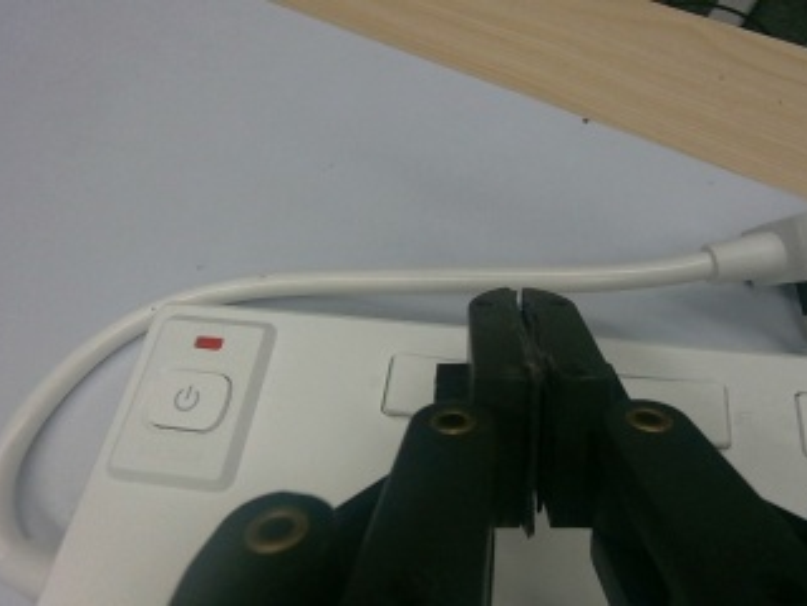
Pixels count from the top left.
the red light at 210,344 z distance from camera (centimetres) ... 13
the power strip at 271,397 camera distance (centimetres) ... 12
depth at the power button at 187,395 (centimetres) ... 12
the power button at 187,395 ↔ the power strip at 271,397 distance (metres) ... 0.02
